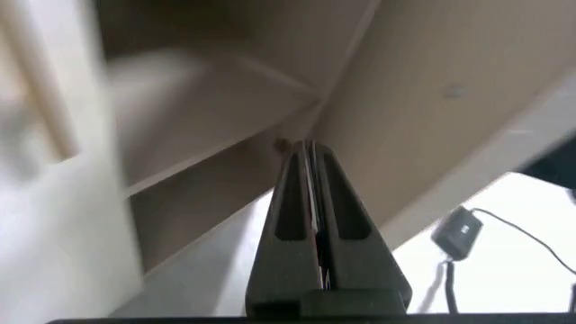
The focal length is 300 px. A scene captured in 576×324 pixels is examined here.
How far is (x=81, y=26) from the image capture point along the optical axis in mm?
160

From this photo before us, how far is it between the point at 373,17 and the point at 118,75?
390 mm

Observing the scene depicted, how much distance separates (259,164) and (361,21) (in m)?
0.424

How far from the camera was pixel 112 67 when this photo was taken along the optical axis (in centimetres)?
43.9

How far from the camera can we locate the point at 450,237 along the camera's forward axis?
884 mm

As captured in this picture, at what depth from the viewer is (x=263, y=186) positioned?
72.5cm

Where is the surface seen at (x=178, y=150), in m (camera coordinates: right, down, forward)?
(-0.142, -0.018, 0.379)

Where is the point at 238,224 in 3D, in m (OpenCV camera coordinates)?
(-0.135, 0.162, 0.791)

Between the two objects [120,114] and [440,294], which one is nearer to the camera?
[120,114]

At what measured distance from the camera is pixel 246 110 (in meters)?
0.472

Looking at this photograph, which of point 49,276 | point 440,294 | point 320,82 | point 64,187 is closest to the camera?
point 64,187

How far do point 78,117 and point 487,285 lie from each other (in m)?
1.063

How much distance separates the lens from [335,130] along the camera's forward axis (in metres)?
0.546

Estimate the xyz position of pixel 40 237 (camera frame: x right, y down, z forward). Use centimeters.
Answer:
(-22.4, 6.6, 26.0)

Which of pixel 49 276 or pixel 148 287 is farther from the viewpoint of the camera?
pixel 148 287

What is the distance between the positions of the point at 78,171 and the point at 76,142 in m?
0.035

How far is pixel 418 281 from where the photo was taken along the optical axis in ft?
2.716

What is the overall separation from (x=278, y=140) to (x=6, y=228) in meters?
0.500

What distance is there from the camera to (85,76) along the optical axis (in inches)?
7.17

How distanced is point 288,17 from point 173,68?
0.738 ft

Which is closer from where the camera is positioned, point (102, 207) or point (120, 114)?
point (102, 207)

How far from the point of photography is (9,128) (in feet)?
0.567

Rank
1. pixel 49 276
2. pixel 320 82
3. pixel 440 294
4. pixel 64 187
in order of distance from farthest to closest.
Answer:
pixel 440 294, pixel 320 82, pixel 49 276, pixel 64 187
